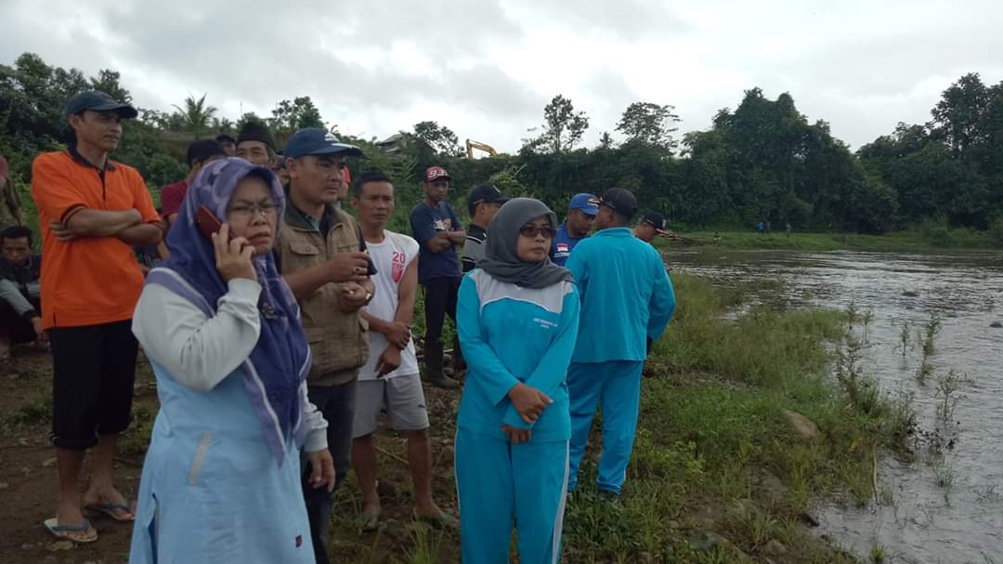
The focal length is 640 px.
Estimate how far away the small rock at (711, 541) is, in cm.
344.1
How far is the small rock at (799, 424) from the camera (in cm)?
537.9
